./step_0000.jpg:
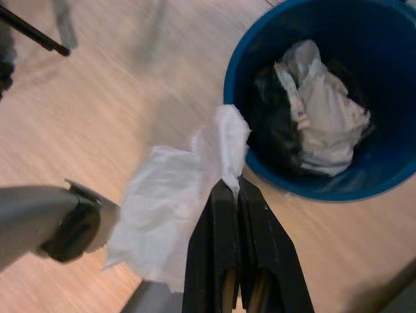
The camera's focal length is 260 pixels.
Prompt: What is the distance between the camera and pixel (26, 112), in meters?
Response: About 0.699 meters

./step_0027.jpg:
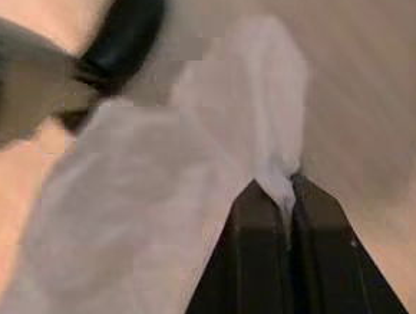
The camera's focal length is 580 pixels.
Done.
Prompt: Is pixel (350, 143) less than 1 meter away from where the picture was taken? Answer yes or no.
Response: Yes

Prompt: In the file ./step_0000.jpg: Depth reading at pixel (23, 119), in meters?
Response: About 0.699 meters

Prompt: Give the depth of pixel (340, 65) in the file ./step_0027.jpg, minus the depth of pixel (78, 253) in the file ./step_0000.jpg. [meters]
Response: 0.226 meters

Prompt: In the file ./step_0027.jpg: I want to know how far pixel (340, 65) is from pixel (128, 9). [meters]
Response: About 0.224 meters

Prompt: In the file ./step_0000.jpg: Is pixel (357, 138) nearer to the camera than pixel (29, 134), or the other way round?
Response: Pixel (357, 138)

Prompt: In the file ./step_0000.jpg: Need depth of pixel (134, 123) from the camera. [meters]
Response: About 0.658 meters

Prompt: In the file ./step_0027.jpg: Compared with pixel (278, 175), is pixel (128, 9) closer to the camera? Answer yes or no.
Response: No

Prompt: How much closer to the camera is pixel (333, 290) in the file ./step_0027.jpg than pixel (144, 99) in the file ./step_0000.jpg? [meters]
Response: 0.584 meters

